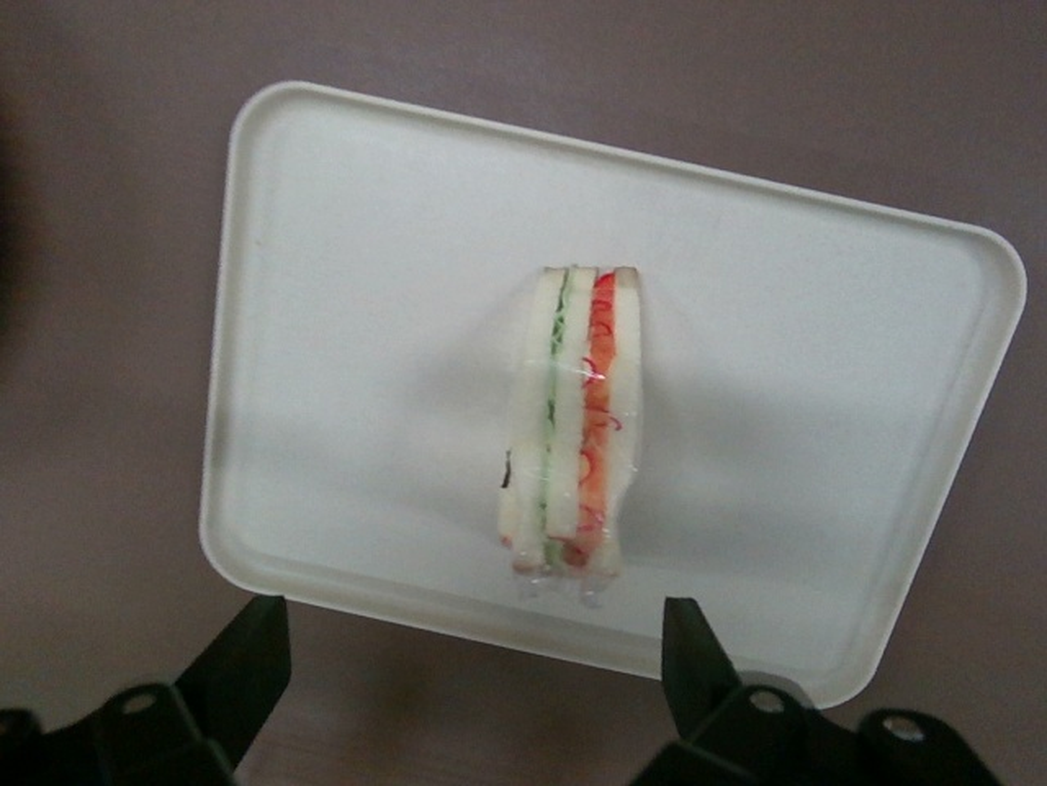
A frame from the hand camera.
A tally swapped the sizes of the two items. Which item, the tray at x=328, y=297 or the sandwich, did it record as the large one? The sandwich
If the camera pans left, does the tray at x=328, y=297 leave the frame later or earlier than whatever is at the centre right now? Later
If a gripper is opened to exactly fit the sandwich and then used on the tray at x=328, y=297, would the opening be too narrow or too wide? Too narrow
